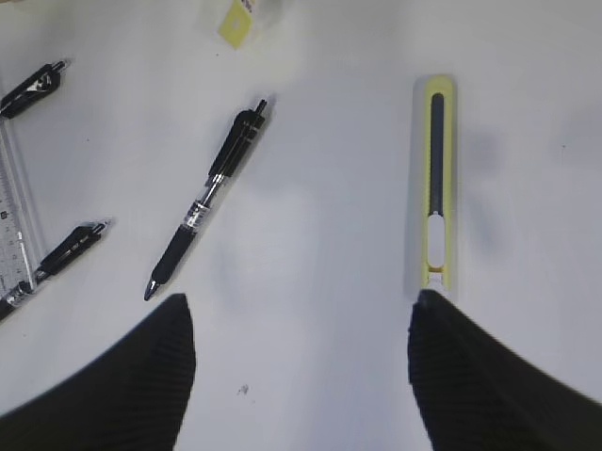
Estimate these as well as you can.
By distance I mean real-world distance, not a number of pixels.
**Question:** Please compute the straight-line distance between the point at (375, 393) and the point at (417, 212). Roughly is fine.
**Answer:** 0.11 metres.

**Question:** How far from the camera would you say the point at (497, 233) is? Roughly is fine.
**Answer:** 0.25 metres.

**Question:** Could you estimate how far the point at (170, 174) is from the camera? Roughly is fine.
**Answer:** 0.30 metres.

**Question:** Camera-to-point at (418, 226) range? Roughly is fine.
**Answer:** 0.26 metres.

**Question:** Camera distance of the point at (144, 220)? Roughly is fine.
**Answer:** 0.31 metres.

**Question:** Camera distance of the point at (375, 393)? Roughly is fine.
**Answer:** 0.27 metres.

